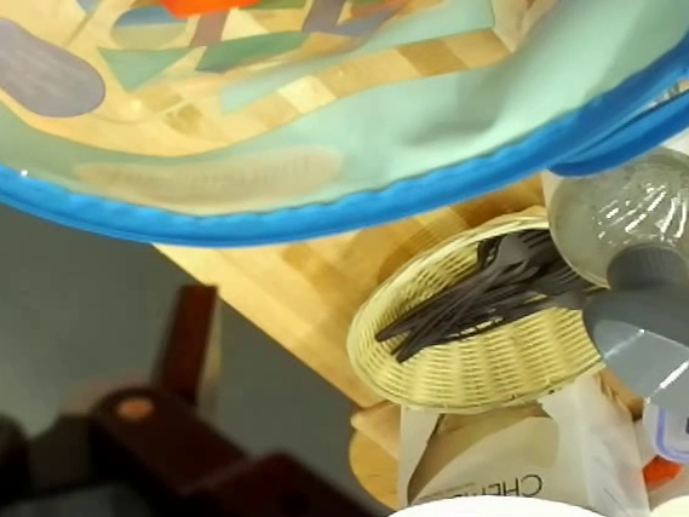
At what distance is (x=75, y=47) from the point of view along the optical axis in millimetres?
371

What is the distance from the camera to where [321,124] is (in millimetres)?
285

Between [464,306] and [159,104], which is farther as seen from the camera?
[464,306]

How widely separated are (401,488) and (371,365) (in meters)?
0.104

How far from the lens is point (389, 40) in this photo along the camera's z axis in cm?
28.8

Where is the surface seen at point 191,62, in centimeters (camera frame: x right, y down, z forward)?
(-6.2, -8.0, 35.4)

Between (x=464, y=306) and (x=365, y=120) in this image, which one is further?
(x=464, y=306)

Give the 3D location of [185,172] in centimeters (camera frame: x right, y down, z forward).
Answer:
(-5.5, -3.0, 30.5)

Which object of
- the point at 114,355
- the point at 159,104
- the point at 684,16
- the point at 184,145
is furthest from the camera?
the point at 114,355

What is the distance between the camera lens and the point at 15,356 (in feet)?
8.359

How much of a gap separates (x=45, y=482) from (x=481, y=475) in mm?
549

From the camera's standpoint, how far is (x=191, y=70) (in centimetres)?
34.8

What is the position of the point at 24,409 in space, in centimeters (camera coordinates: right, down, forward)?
(-98.6, 46.6, 271.6)

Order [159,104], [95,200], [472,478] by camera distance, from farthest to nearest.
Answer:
1. [472,478]
2. [159,104]
3. [95,200]

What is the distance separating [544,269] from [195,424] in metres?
0.521

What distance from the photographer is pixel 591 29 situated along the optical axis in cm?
24.1

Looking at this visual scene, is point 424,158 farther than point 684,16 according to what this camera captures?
Yes

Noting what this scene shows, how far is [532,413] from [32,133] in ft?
1.465

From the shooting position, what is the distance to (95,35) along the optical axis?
1.250 feet

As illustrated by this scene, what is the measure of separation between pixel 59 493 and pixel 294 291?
56.2cm

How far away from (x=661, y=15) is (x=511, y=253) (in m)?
0.378

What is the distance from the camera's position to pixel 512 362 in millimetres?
655

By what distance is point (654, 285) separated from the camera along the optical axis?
0.333 meters
